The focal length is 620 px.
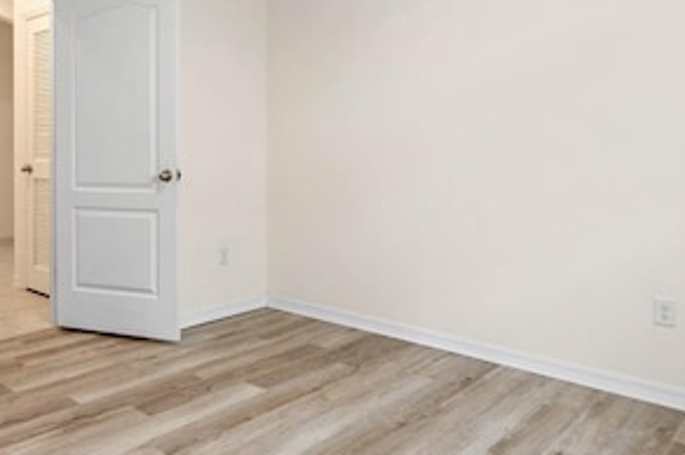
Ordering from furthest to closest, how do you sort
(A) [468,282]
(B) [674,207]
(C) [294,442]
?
1. (A) [468,282]
2. (B) [674,207]
3. (C) [294,442]

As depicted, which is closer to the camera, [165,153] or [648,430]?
[648,430]

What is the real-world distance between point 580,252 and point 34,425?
2626 mm

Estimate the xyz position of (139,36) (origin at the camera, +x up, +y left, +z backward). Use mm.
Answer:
(1133, 1208, -3401)

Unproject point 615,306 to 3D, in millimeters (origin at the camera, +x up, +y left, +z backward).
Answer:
(-333, -1226, -3248)

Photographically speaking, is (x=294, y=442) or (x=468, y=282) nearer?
(x=294, y=442)

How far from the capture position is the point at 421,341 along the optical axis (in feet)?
12.6

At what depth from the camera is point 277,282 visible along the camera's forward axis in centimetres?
449

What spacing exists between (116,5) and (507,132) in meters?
2.35

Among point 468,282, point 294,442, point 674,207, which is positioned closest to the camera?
point 294,442

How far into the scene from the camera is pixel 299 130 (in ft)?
13.9

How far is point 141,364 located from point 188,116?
5.06 ft

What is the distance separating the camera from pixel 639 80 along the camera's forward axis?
10.0 feet

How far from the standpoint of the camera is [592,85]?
10.4ft

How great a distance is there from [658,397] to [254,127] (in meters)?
2.71

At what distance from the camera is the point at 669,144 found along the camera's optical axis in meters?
3.02

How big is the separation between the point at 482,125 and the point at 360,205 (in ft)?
3.04

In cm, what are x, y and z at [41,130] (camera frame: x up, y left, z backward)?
(72, 227, -426)

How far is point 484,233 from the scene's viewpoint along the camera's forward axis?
3580 millimetres

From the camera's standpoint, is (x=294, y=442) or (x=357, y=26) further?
(x=357, y=26)

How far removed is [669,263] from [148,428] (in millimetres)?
2373

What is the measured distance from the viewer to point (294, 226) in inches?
171

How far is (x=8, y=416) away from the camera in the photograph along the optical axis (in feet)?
8.25
